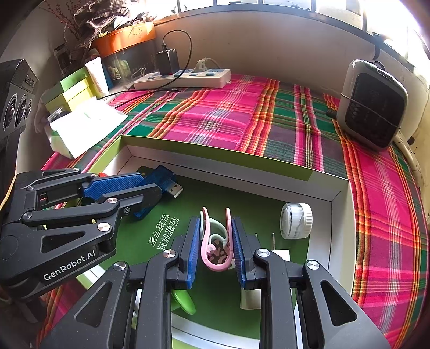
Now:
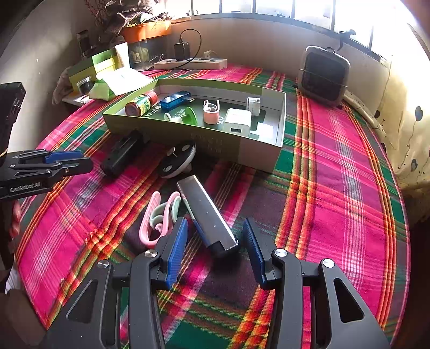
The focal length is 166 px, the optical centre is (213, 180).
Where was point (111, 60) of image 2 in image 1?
[84, 81]
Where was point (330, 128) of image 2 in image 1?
[385, 213]
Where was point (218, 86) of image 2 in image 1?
[224, 159]
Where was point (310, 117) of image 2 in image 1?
[365, 198]
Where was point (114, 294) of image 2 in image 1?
on the gripper
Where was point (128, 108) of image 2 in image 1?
hidden
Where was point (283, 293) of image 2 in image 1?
on the gripper
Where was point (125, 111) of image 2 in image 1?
hidden
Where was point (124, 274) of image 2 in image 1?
on the gripper
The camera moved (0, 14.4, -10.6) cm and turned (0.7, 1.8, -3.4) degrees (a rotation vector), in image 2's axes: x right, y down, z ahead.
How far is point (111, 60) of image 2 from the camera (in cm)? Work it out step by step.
In image 1: (84, 81)
Lens distortion: too large to triangulate
Depth ≈ 43.8 cm
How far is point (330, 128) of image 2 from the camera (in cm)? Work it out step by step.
In image 1: (385, 213)
Lens distortion: too large to triangulate
Depth ≈ 22.5 cm
